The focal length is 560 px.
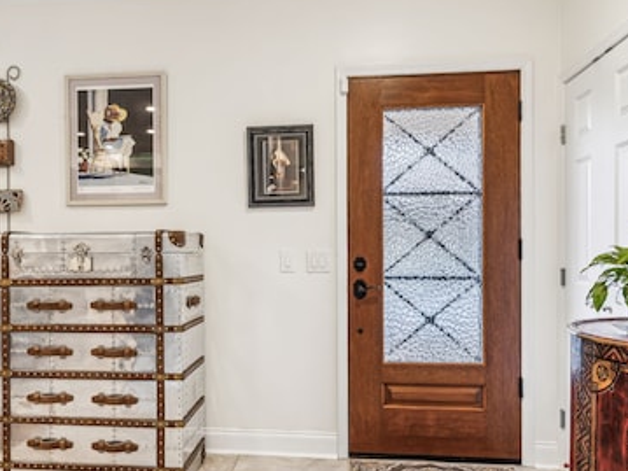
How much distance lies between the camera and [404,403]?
9.95ft

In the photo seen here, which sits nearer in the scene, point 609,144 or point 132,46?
point 609,144

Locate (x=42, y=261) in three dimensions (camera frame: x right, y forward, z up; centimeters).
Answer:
(-132, 258, -13)

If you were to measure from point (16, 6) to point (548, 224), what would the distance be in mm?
3212

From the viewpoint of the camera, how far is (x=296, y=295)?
3.07m

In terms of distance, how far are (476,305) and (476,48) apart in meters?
1.36

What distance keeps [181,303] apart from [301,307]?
0.73m

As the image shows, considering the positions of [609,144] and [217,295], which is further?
[217,295]

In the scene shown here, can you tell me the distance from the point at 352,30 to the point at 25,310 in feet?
7.35

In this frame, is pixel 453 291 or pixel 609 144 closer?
pixel 609 144

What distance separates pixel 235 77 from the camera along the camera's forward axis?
10.1ft

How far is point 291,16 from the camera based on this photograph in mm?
3096

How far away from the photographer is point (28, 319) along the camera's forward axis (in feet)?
8.48

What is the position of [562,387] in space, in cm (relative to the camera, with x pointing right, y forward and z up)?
(127, 298, -79)

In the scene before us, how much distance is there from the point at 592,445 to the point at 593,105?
1601mm

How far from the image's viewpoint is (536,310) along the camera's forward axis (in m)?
3.02

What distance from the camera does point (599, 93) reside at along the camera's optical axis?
2569 mm

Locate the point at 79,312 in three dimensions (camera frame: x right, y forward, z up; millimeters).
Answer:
(-1136, 2583, -373)

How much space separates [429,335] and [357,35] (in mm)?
1662

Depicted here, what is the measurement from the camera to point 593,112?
2.63 m

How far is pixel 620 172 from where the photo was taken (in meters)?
2.38
